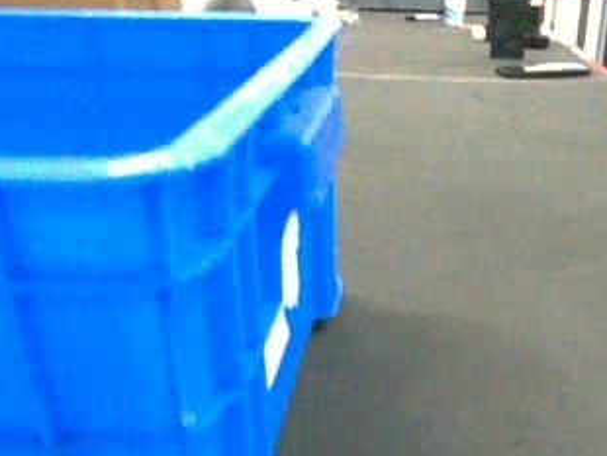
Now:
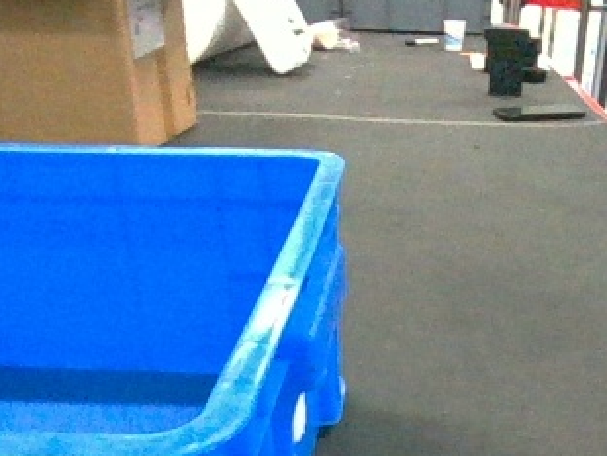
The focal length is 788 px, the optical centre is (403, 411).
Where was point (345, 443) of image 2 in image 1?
[342, 337]
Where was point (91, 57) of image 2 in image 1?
out of view
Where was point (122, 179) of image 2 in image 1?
[99, 44]
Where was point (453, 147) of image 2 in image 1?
[455, 98]
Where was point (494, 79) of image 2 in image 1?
[496, 41]
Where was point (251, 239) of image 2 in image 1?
hidden
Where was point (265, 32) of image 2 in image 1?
out of view
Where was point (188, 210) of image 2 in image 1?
[172, 81]
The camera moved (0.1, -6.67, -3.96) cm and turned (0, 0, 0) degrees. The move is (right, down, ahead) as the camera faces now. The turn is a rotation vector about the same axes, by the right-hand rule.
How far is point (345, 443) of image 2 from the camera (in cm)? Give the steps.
In image 1: (342, 337)
Lens distortion: small
With the camera's turn undone = (342, 337) rotated by (0, 0, 0) degrees = (342, 337)
Shift in y = 337 - 443 = -106 px
Pixels from centre = 337 - 411 = -74 px
Depth = (focal length * move down - pixels from centre * move ahead) / shift = (788 * (-6.67) - (-74) * (-3.96)) / (-106) = (-5255.96 - 293.04) / (-106) = -5549 / (-106) = 52.3 cm
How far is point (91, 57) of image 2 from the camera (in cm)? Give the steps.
In image 1: out of view, so can't triangulate
Estimated depth ~ 108.8 cm
